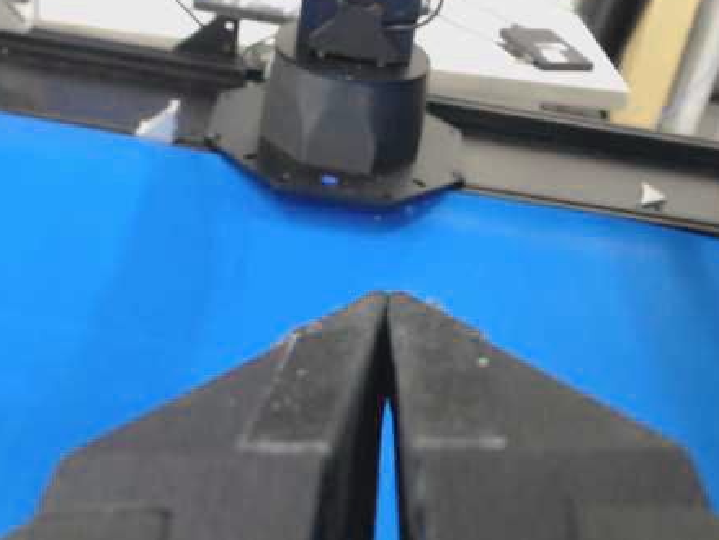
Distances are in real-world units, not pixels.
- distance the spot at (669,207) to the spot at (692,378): 9 inches
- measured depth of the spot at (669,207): 34 inches
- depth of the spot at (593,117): 49 inches
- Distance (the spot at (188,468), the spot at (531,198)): 29 inches
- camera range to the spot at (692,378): 26 inches
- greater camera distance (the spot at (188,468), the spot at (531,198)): the spot at (531,198)
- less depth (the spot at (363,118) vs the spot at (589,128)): the spot at (363,118)
